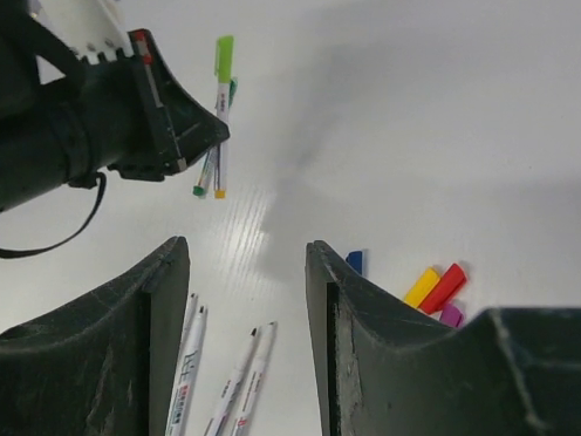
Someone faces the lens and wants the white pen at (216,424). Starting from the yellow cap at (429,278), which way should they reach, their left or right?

Right.

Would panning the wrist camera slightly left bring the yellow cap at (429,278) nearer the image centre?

No.

